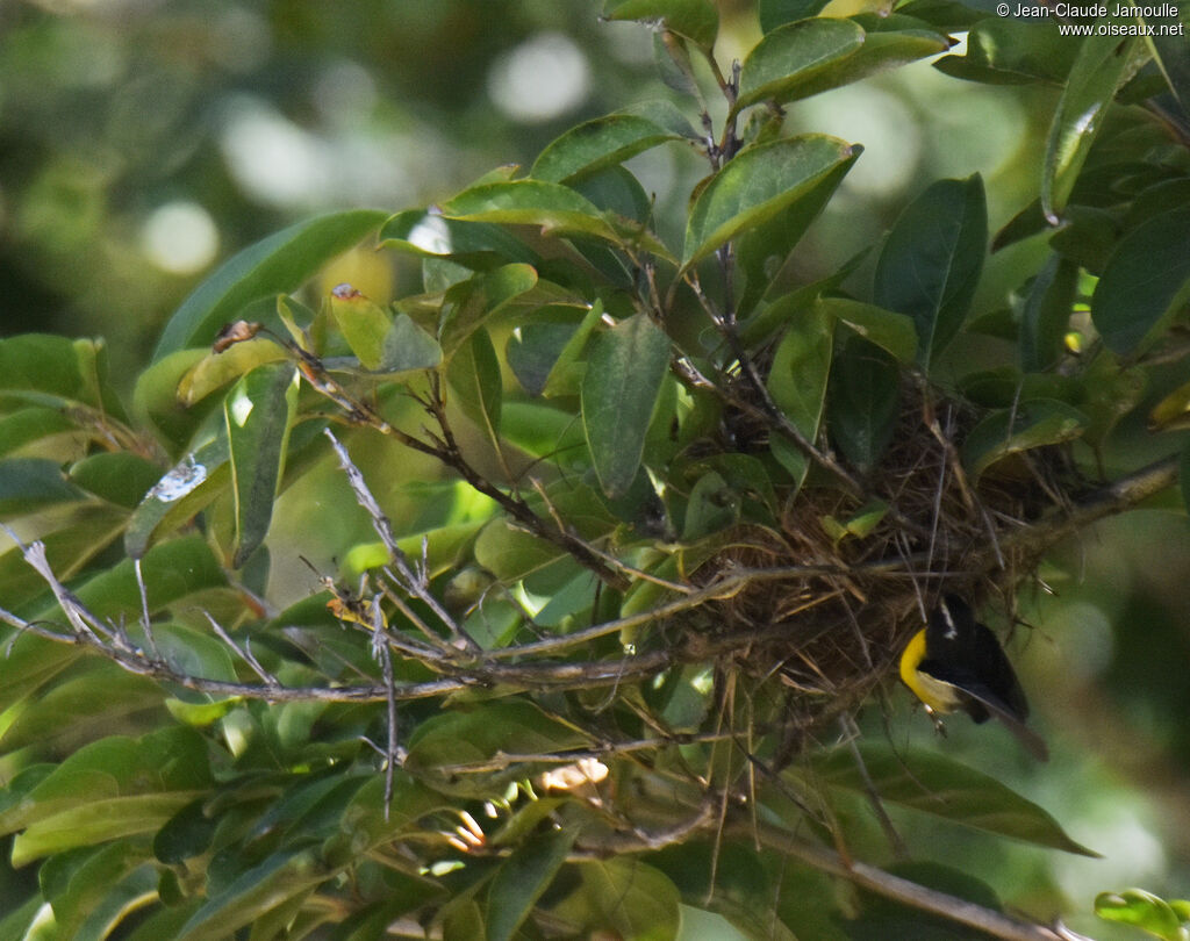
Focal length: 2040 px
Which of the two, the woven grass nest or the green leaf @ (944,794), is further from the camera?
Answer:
green leaf
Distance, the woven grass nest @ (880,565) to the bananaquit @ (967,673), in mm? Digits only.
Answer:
63
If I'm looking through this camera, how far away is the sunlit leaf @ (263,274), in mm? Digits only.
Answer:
1066
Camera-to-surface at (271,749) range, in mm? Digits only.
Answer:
1079
